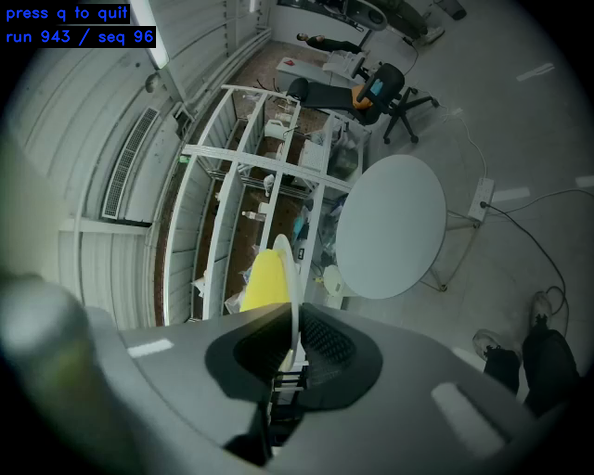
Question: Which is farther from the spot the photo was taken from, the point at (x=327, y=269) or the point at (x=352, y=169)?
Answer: The point at (x=352, y=169).

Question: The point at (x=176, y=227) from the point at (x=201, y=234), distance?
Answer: 0.55 metres.

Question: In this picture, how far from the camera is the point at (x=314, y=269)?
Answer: 1.80 metres.

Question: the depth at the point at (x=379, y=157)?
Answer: 1.30 metres.

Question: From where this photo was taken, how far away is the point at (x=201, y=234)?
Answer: 1.59 metres.

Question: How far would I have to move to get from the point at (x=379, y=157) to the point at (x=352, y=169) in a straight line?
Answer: 0.33 metres.

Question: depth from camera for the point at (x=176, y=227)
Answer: 1.06 metres.

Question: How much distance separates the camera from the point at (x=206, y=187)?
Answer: 1.49 metres.

